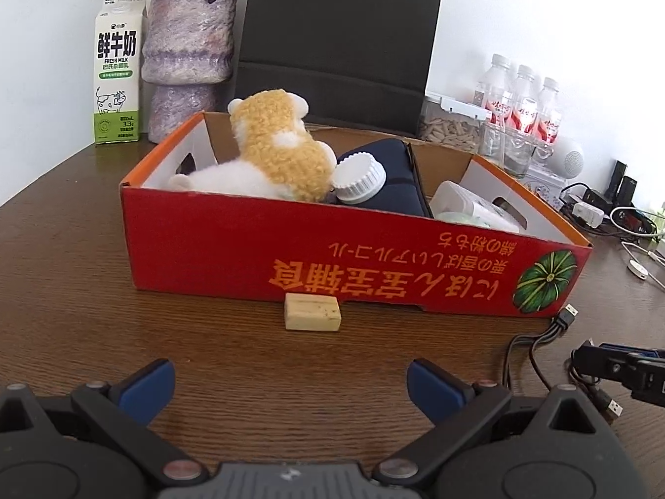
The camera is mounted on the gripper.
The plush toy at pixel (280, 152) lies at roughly 0.239 metres from the camera.
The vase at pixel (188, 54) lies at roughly 0.407 metres from the camera.
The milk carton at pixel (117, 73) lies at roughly 0.438 metres from the camera.
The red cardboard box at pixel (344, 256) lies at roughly 0.208 metres from the camera.
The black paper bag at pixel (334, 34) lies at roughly 0.408 metres from the camera.
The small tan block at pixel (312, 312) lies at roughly 0.209 metres from the camera.
